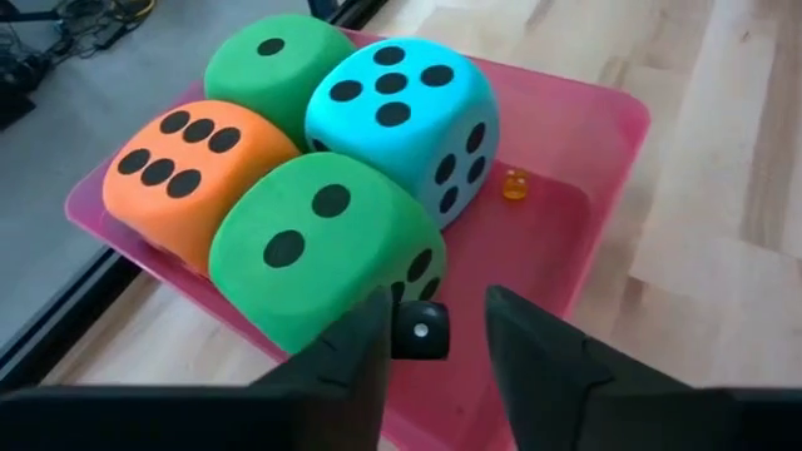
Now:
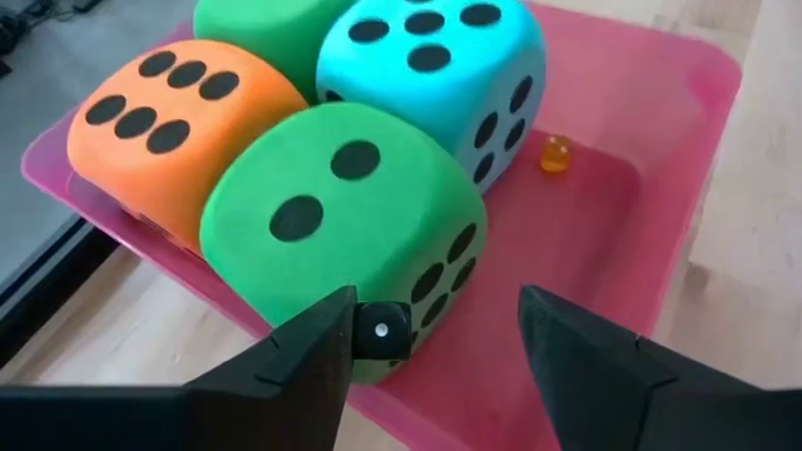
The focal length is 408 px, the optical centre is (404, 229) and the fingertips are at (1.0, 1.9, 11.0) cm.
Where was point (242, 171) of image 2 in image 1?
[242, 210]
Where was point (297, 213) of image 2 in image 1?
[284, 245]
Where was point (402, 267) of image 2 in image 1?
[366, 286]
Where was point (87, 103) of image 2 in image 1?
[118, 156]
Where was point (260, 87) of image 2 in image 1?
[257, 140]
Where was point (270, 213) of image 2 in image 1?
[263, 245]
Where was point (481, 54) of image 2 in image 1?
[436, 109]
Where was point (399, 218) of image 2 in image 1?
[364, 246]
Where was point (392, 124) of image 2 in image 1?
[361, 170]
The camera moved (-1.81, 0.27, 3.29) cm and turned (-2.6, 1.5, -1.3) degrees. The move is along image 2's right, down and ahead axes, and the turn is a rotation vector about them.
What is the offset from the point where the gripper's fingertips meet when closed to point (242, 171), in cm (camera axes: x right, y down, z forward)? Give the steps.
In image 1: (242, 210)
Lens distortion: small, but there's too little parallax to triangulate reliably
Depth ≈ 13.9 cm
Right of the camera = (x - centre x) × depth / focal length = (242 - 404) × 13.9 / 408 = -5.5 cm
Down from the camera = (y - centre y) × depth / focal length = (171 - 229) × 13.9 / 408 = -2.0 cm
From the fingertips = (right, down, depth) - fingertips = (-5.5, -2.0, 13.9) - (1.0, 1.9, 11.0) = (-6.5, -3.9, 2.9) cm
Between the fingers? no
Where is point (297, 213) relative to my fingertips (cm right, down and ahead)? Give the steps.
In image 1: (284, 245)
Lens distortion: small
Without the rotation = (284, 245) rotated by (2.6, -1.5, 1.3) degrees = (272, 224)
Shift in x = 272 - 297 = -25 px
Pixels from centre = 272 - 404 = -132 px
Depth = (focal length × move right - pixels from centre × move ahead) / shift = (408 × (-1.81) - (-132) × 3.29) / (-25) = (-738.48 - (-434.28)) / (-25) = -304.2 / (-25) = 12.2 cm
Right of the camera = (x - centre x) × depth / focal length = (297 - 404) × 12.2 / 408 = -3.2 cm
Down from the camera = (y - centre y) × depth / focal length = (213 - 229) × 12.2 / 408 = -0.5 cm
From the fingertips = (right, down, depth) - fingertips = (-3.2, -0.5, 12.2) - (1.0, 1.9, 11.0) = (-4.2, -2.4, 1.2) cm
Between the fingers? no
